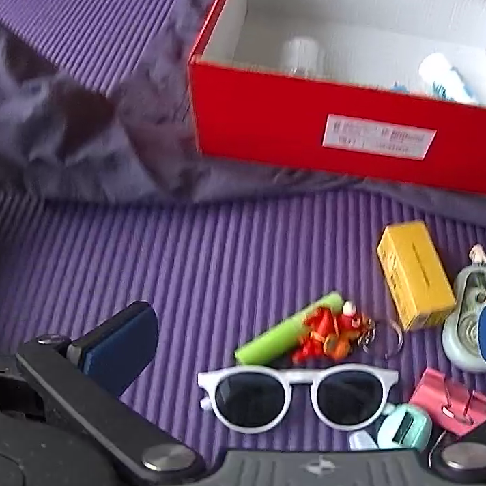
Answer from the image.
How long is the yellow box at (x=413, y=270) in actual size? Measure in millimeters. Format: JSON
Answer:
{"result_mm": 77}
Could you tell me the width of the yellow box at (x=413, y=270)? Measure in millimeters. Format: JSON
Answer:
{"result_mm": 41}
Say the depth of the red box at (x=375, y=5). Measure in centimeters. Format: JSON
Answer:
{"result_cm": 51.9}
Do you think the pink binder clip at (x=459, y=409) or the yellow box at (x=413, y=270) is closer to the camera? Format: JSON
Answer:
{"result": "pink binder clip"}
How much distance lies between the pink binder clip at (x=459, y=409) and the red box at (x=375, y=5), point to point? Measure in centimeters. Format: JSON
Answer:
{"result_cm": 40.3}
